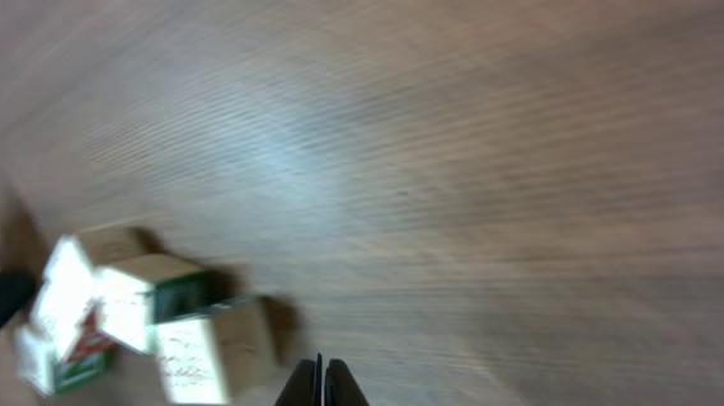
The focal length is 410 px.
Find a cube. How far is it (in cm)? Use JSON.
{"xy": [215, 347], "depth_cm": 13.7}
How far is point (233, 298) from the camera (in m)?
0.17
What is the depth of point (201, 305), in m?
0.17
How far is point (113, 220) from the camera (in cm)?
20.6
